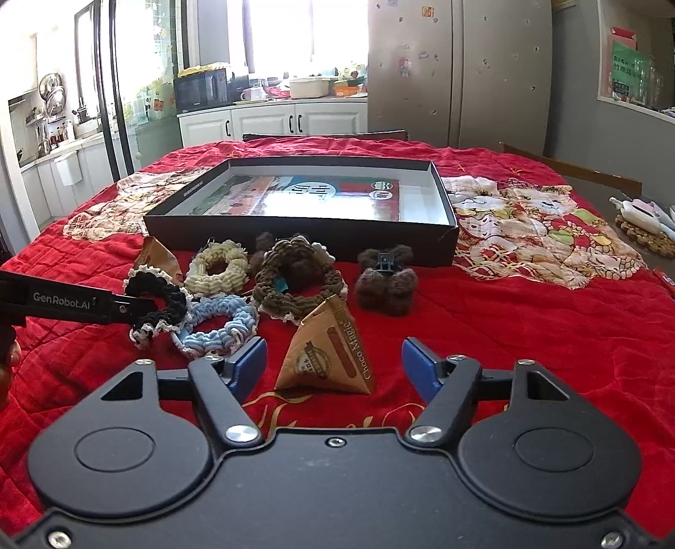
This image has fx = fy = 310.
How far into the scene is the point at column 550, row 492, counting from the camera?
About 3.2 cm
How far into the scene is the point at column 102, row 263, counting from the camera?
About 29.5 cm
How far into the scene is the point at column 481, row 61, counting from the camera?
About 110.8 cm
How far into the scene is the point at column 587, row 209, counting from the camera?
About 36.5 cm
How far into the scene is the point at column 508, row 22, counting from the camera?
About 95.4 cm
